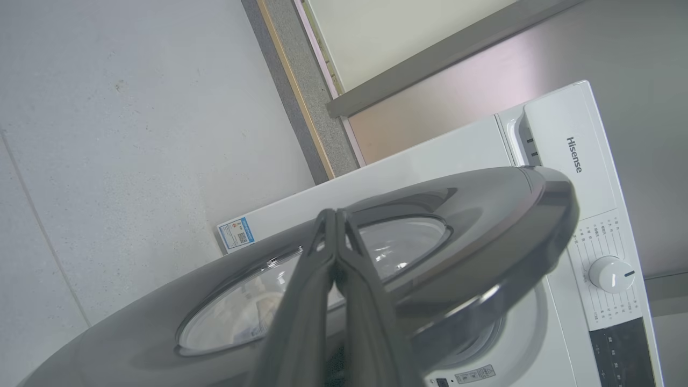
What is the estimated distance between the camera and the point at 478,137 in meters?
0.421

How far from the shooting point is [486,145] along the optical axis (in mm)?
420

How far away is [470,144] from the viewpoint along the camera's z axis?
0.426 metres
